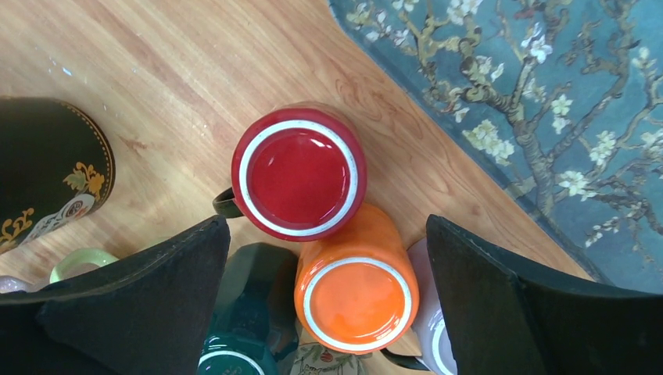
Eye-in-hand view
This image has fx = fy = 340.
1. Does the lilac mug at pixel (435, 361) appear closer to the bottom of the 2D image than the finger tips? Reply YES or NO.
YES.
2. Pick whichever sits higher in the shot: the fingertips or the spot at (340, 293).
The fingertips.
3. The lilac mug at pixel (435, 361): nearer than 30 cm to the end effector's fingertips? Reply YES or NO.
YES.
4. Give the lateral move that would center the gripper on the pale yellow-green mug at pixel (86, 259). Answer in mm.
left 191
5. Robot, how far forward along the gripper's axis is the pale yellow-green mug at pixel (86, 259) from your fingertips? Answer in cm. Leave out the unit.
4.4
